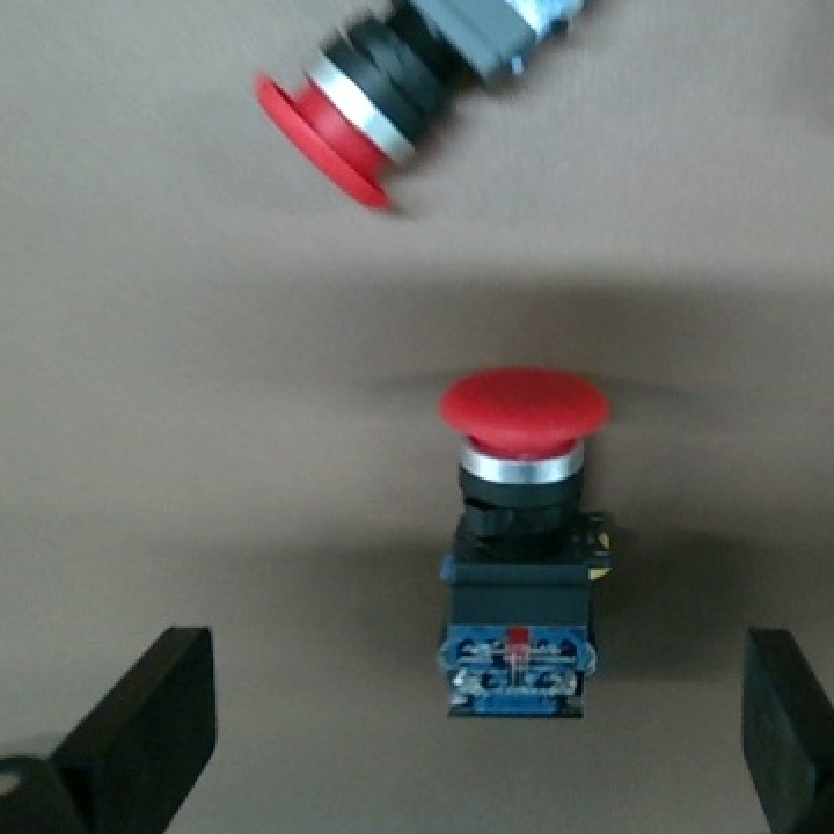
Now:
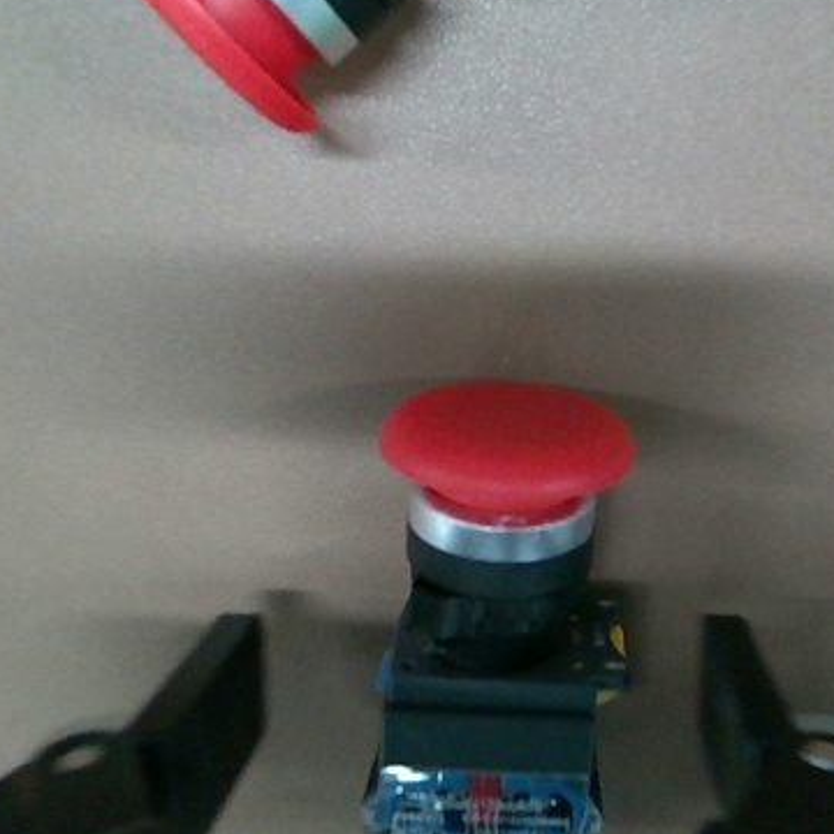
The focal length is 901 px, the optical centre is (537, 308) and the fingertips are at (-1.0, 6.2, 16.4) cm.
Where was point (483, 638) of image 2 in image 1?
[512, 536]
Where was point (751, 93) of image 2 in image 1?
[681, 164]
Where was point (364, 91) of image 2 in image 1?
[416, 173]
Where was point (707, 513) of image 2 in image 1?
[665, 453]
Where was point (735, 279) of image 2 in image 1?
[676, 289]
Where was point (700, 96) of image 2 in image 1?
[646, 166]
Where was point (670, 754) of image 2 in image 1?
[647, 626]
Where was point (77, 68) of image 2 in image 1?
[219, 165]
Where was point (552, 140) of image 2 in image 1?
[545, 201]
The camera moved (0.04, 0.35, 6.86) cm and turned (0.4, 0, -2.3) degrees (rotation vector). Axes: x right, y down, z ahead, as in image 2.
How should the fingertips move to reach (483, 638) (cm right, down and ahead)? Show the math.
Match in image 1: (512, 536)
Lens distortion: small
With the camera's turn undone = (512, 536) rotated by (-0.4, 0, 2.3) degrees = (503, 542)
Parallax in y = 542 - 638 = -96 px
Pixels from centre = 542 - 308 = 234 px
Depth = (focal length · move down - pixels from centre · move ahead) / parallax = (901 · 0.35 - 234 · 6.86) / (-96) = (315.35 - 1605.24) / (-96) = -1289.89 / (-96) = 13.4 cm
Right of the camera = (x - centre x) · depth / focal length = (483 - 537) · 13.4 / 901 = -0.8 cm
Down from the camera = (y - centre y) · depth / focal length = (638 - 308) · 13.4 / 901 = 4.9 cm
Offset = (right, down, depth) - fingertips = (-0.8, 4.9, 13.4) - (-1.0, 6.2, 16.4) = (0.2, -1.3, -3.0) cm
Would the fingertips close on that exact spot? maybe
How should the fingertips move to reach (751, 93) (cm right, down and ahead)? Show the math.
Match in image 1: (681, 164)
Lens distortion: small
With the camera's turn undone = (681, 164) rotated by (-0.4, 0, 2.3) degrees = (686, 176)
Parallax in y = 176 - 93 = 83 px
Pixels from centre = 176 - 308 = -132 px
Depth = (focal length · move down - pixels from centre · move ahead) / parallax = (901 · 0.35 - (-132) · 6.86) / 83 = (315.35 - (-905.52)) / 83 = 1220.87 / 83 = 14.7 cm
Right of the camera = (x - centre x) · depth / focal length = (751 - 537) · 14.7 / 901 = 3.5 cm
Down from the camera = (y - centre y) · depth / focal length = (93 - 308) · 14.7 / 901 = -3.5 cm
Offset = (right, down, depth) - fingertips = (3.5, -3.5, 14.7) - (-1.0, 6.2, 16.4) = (4.5, -9.7, -1.7) cm
Would the fingertips close on that exact spot? no
